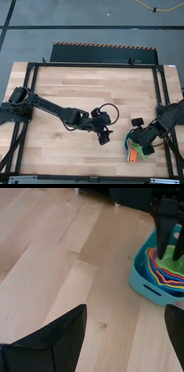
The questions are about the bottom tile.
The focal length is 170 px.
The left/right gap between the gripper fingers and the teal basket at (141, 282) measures 0.04 meters right.
